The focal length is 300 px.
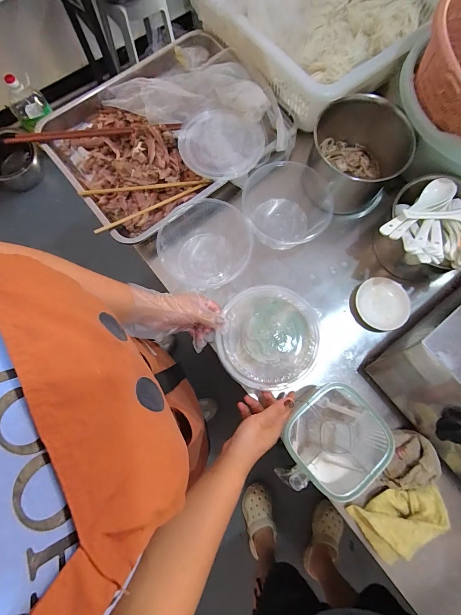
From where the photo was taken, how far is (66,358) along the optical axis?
20.2 centimetres

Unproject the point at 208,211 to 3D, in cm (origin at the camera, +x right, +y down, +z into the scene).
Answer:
(-4.6, -20.2, 62.6)

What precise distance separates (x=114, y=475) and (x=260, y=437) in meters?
0.25

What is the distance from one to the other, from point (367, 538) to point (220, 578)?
4.426 ft

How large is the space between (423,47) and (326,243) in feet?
1.18

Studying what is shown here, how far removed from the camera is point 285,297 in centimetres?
47.5

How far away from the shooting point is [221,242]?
584 mm

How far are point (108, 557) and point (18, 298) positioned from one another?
6.44 inches

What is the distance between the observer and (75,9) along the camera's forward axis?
3.705 ft

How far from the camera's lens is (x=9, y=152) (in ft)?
4.84

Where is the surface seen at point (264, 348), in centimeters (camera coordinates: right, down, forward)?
(5.3, 6.4, 46.2)

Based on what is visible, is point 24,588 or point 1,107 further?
point 1,107

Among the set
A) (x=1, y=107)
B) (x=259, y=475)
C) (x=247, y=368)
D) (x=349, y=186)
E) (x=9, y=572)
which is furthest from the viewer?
(x=1, y=107)

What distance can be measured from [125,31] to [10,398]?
186.6 centimetres

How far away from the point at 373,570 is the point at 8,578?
4.368ft

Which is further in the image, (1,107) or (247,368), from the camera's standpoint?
(1,107)

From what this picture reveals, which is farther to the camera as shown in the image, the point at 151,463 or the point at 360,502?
the point at 360,502

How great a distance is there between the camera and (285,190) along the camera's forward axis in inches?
25.40

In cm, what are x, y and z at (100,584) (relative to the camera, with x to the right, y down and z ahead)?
(-6.6, 14.1, 15.1)

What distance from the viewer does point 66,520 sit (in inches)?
6.28

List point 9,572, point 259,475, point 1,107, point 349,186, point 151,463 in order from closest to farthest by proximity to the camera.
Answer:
point 9,572 < point 151,463 < point 349,186 < point 259,475 < point 1,107

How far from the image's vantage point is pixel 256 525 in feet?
3.58

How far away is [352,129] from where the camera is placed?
0.60m
